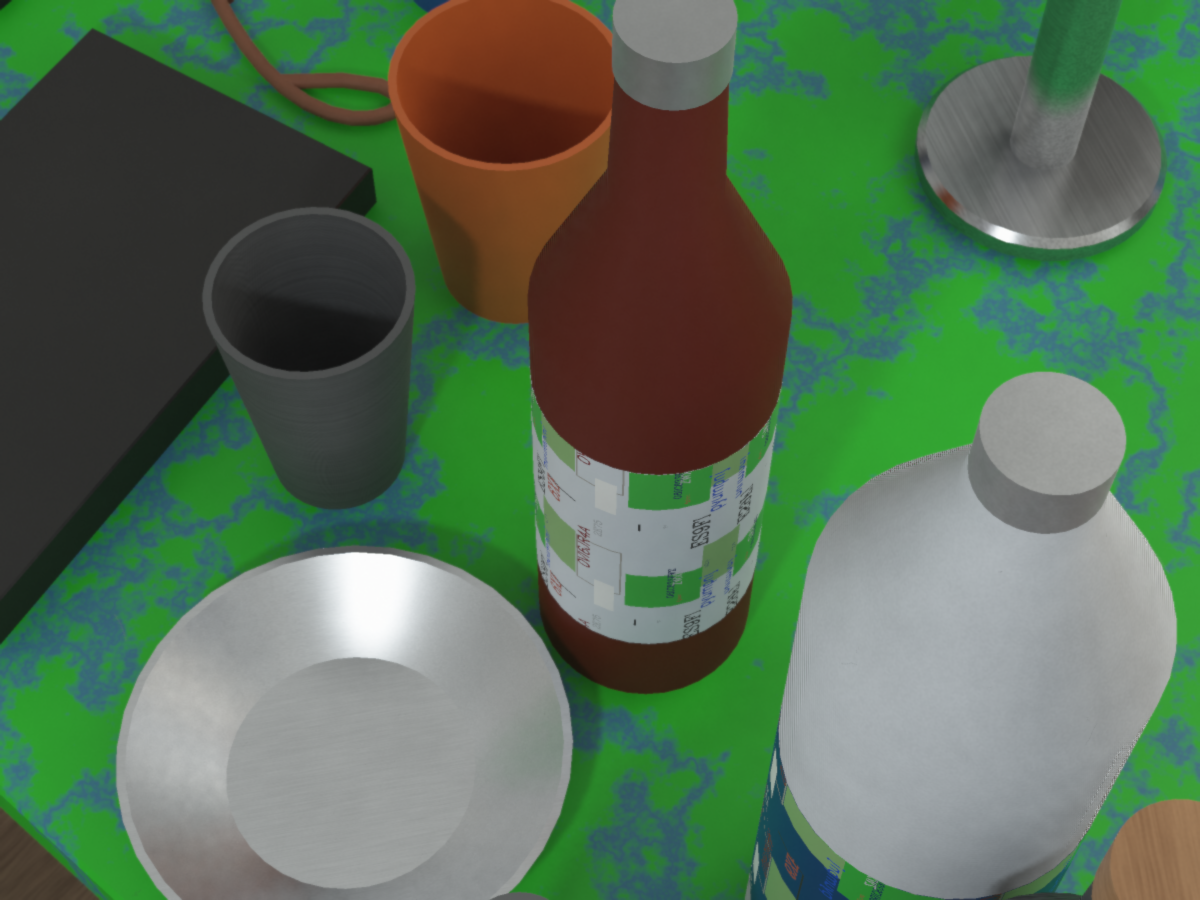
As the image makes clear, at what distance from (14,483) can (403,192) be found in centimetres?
20.2

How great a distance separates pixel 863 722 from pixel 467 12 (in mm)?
378

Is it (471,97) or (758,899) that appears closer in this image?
(758,899)

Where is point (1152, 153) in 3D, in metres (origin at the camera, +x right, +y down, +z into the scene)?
(0.224, -0.120, 0.857)

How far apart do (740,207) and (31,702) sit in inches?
12.97

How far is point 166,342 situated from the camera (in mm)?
794

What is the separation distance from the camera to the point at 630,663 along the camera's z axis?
28.53 inches

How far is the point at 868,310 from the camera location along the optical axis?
832 mm

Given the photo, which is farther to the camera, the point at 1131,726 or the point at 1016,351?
the point at 1016,351

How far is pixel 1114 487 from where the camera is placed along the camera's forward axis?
790 mm

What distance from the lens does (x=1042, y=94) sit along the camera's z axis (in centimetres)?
81.8

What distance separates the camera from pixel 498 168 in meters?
0.73

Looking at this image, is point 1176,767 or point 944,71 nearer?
point 1176,767

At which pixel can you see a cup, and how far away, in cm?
(318, 321), 76.9 cm

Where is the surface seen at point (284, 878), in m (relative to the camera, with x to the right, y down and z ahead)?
(-0.105, 0.142, 0.703)

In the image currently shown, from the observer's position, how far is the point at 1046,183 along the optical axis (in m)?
0.85

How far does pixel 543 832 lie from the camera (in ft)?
2.27

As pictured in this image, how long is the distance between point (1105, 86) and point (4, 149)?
448 mm
